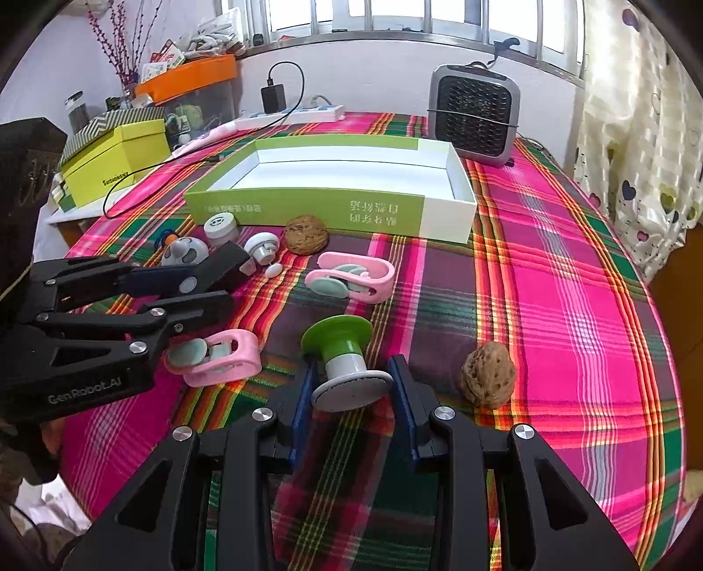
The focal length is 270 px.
From where the picture was taken, the point at [440, 218] is about seventeen centimetres away.
Relative to the camera, the point at [220, 96] sits at a depth of fifty-two centimetres.
The point at [240, 107] lies at a distance from the point at [511, 392] of about eighty-eight centimetres.
From the point at [260, 128] to the point at [408, 98] it is thirty-six centimetres.
The extra depth of the point at [353, 98] over the point at [511, 392] is forty-six centimetres.
The photo places the point at [408, 98] at a depth of fifty-two centimetres.
In camera coordinates, the point at [240, 107] has a depth of sixty-one centimetres.
